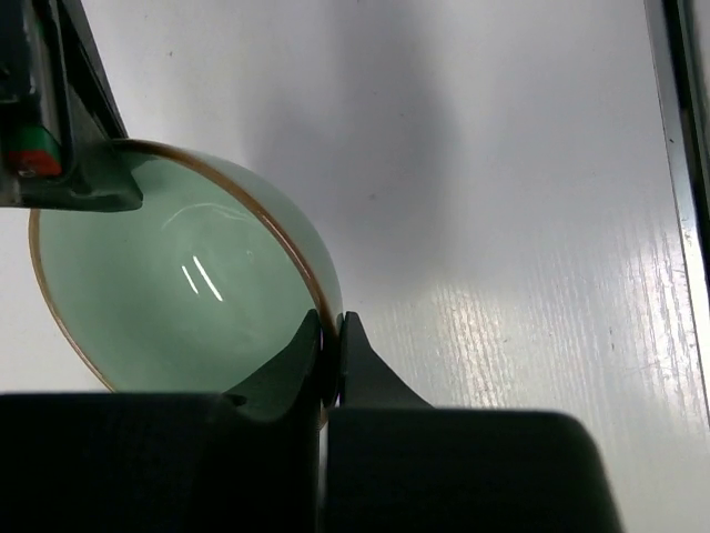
Input: Is pixel (161, 167) or pixel (405, 161) the nearer one?
A: pixel (405, 161)
B: pixel (161, 167)
Output: B
Input: Next: depth of pixel (518, 277) minus depth of pixel (387, 368).
A: 8.7 centimetres
B: 12.5 centimetres
C: 18.0 centimetres
D: 25.8 centimetres
Output: B
Input: What is the depth value of pixel (266, 142)?
A: 16.7 centimetres
B: 40.0 centimetres
C: 61.9 centimetres
D: 25.9 centimetres
Output: D
Input: Which one is less deep in the scene, pixel (559, 101) or pixel (322, 139)?
A: pixel (559, 101)
B: pixel (322, 139)
Output: A
Input: How far is pixel (518, 277) away from pixel (405, 161)?
A: 4.1 centimetres
B: 8.4 centimetres
C: 2.0 centimetres
D: 1.0 centimetres
Output: B
